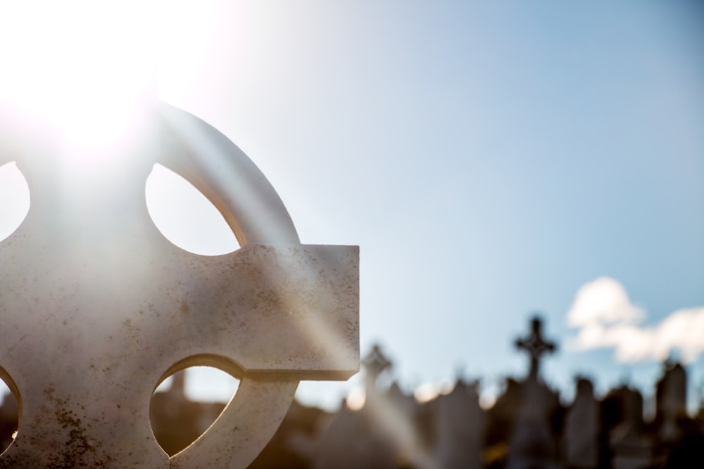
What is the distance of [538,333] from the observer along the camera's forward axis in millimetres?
12758

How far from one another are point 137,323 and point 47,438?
0.48 m

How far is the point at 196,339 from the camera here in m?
2.52

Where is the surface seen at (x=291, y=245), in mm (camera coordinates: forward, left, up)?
(2637, 231, -40)

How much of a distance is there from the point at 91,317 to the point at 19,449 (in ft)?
1.58

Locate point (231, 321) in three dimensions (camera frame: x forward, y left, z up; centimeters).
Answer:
(256, 44, -32)

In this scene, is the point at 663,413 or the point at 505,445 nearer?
the point at 505,445

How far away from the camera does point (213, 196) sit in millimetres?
2637

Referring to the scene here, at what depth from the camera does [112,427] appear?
2400mm

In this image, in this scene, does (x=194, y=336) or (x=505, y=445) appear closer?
(x=194, y=336)

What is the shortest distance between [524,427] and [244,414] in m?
10.7

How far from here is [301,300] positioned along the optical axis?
2604mm

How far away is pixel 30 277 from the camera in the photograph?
2414mm

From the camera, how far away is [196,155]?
2607mm

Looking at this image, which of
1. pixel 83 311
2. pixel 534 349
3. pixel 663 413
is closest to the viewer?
pixel 83 311

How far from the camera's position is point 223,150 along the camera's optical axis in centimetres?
264

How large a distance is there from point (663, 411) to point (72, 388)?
27575 mm

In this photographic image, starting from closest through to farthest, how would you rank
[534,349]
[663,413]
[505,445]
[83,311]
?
[83,311] < [534,349] < [505,445] < [663,413]

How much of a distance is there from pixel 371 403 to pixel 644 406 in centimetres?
2046

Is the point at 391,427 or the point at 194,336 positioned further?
the point at 391,427

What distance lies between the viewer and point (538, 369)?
1276 centimetres

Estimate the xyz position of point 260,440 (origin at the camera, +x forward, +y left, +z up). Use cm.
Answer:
(248, 33, -73)

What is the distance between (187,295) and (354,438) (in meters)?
10.4
